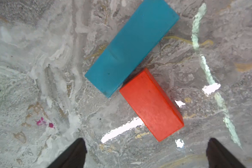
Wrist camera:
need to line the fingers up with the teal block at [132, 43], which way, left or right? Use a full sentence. Relative to the end effector, the teal block at [132, 43] falls on the left.
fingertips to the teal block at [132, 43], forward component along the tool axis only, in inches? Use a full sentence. The fingertips would draw level with the teal block at [132, 43] after a forward move of 2.0 inches.
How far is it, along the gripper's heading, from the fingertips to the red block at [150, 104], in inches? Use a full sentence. Ignoring sideways offset, the red block at [150, 104] is ahead of the fingertips along the gripper's pointing direction by 1.5 inches.
